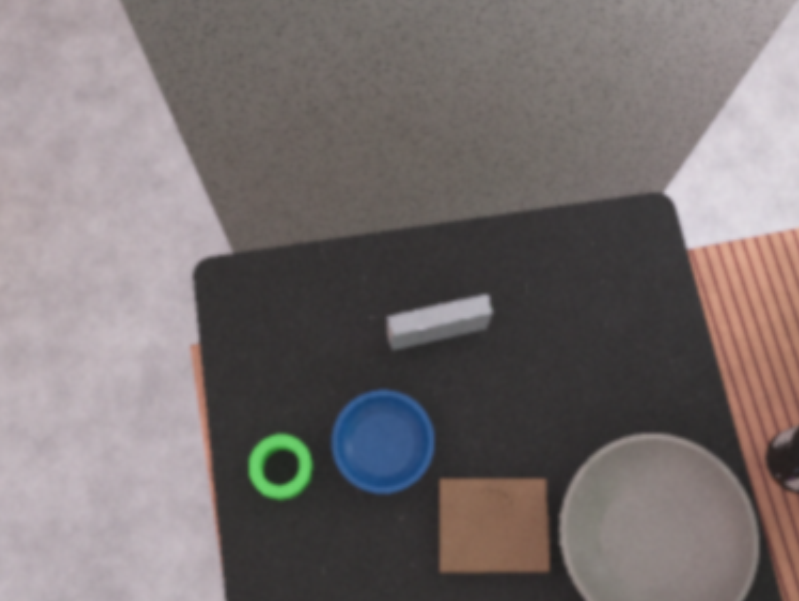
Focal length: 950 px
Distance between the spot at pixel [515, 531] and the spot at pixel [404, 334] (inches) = 7.0
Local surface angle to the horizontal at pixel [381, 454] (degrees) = 0
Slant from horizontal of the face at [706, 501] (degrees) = 34
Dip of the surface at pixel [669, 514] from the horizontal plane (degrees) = 0
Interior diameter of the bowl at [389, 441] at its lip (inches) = 2.9
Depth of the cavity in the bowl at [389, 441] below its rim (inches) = 0.7
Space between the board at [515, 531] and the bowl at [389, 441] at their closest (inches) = 0.6
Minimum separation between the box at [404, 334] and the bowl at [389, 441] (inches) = 1.6
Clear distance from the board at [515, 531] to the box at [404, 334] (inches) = 4.5
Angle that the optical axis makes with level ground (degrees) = 73
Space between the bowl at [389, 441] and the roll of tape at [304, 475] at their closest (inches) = 0.7
